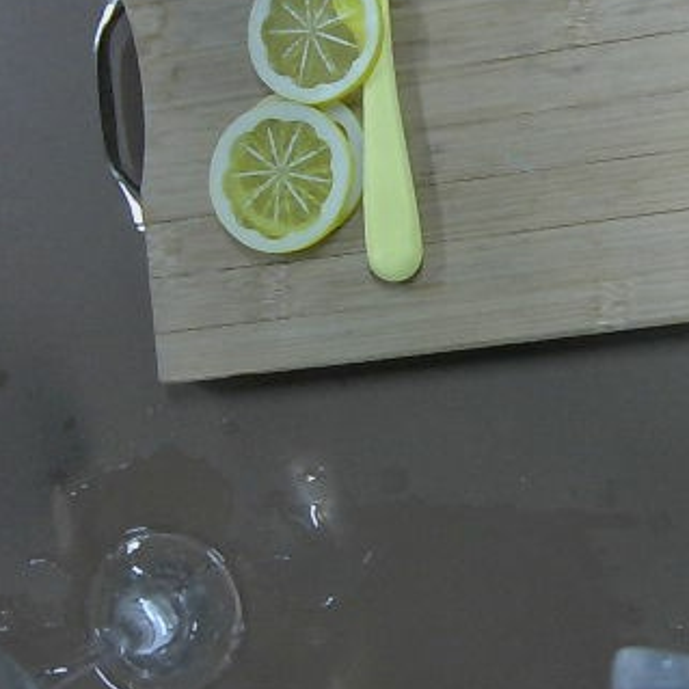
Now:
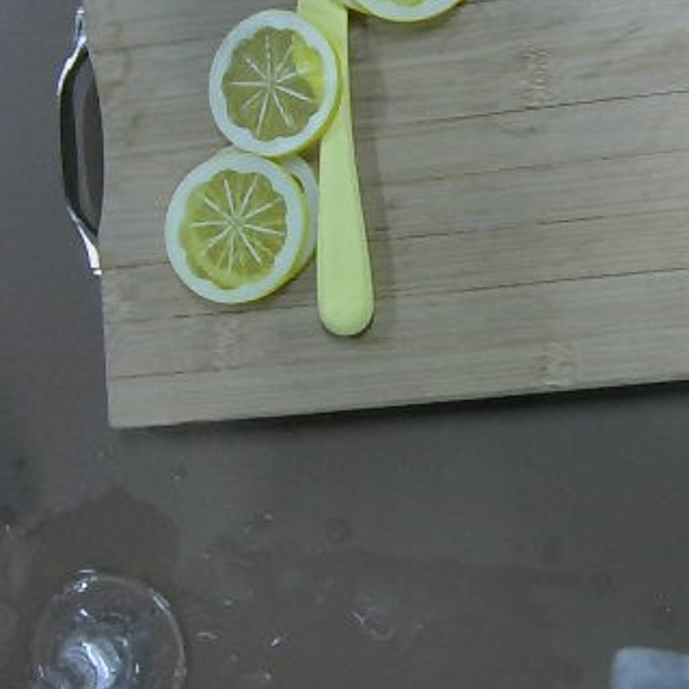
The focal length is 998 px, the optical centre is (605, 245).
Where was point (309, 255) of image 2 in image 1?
[356, 202]
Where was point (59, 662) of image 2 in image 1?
[116, 618]
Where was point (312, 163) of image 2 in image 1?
[355, 109]
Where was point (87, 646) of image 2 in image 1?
[144, 603]
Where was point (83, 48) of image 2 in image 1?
[118, 3]
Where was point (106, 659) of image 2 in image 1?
[163, 616]
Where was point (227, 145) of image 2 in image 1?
[269, 94]
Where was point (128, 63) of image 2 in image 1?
[165, 16]
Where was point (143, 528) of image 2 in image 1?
[195, 484]
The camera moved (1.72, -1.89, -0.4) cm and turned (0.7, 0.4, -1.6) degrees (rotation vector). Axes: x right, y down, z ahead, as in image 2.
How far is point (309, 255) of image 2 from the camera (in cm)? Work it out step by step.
Same point in image 1: (356, 202)
Lens distortion: small
With the camera's turn undone = (356, 202) rotated by (-0.7, -0.4, 1.6) degrees = (350, 207)
Disparity in y = 207 - 255 = -48 px
Pixels from centre = 207 - 245 = -38 px
Depth = (focal length · move down - pixels from centre · move ahead) / disparity = (998 · (-1.89) - (-38) · (-0.4)) / (-48) = (-1886.22 - 15.2) / (-48) = -1901.42 / (-48) = 39.6 cm
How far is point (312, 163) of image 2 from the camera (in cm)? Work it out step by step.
Same point in image 1: (355, 109)
Lens distortion: small
With the camera's turn undone = (355, 109) rotated by (-0.7, -0.4, 1.6) degrees = (352, 114)
Disparity in y = 114 - 163 = -49 px
Pixels from centre = 114 - 245 = -131 px
Depth = (focal length · move down - pixels from centre · move ahead) / disparity = (998 · (-1.89) - (-131) · (-0.4)) / (-49) = (-1886.22 - 52.4) / (-49) = -1938.62 / (-49) = 39.6 cm
